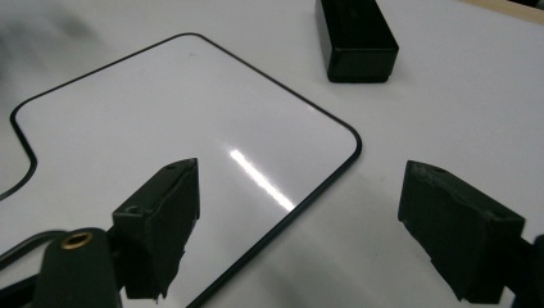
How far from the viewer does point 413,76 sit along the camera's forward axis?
223 mm

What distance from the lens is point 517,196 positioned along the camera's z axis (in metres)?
0.155

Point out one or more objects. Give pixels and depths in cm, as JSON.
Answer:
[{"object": "block", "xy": [356, 35], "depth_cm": 21.1}, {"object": "board", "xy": [173, 121], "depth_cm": 19.3}]

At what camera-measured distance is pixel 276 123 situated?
0.188m

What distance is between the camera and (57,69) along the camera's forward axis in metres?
0.240

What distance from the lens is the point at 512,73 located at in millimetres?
223

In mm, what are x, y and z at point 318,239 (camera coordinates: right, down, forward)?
(24, 44, 142)

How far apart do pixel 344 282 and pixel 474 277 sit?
70mm

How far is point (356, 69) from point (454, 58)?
0.323 feet

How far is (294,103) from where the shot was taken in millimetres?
201

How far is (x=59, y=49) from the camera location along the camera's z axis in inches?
10.24

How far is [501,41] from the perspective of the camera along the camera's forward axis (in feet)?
0.827

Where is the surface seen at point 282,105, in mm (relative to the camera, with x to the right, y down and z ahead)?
(8, -34, 199)

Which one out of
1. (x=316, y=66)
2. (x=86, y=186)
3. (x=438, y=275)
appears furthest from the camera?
(x=316, y=66)

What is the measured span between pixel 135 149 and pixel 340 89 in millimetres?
153

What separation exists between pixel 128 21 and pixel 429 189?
0.325 metres

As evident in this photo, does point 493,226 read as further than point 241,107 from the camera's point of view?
No

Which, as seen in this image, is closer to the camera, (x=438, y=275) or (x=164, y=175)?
(x=164, y=175)
